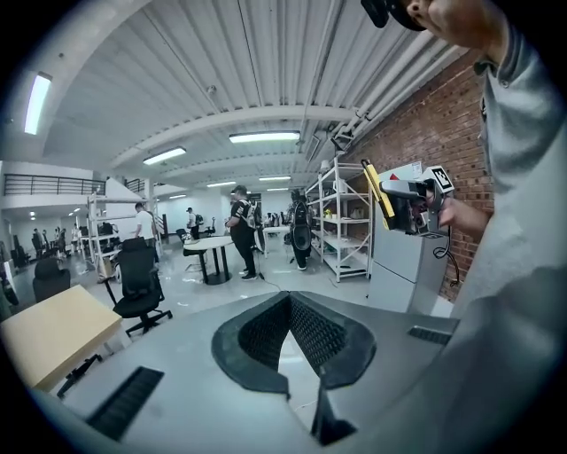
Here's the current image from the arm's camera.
Between the knife @ (x=378, y=191) and pixel (x=399, y=253), the distance is 100 centimeters.
Checking pixel (x=215, y=132) against the knife @ (x=378, y=191), the one with less depth is the knife @ (x=378, y=191).
The distance from the camera to pixel (x=239, y=109) is 165 centimeters.
The camera sees pixel (x=249, y=242) at a depth of 225 centimeters.
Of pixel (x=387, y=201) and pixel (x=221, y=204), the camera is closer to pixel (x=387, y=201).
Along the camera's viewing axis, pixel (x=322, y=142) is 253 centimeters out.
The actual distance between pixel (x=249, y=242) and pixel (x=322, y=142) is close to 251 centimeters.
From where the picture was taken, pixel (x=399, y=253) is about 89 centimeters away.
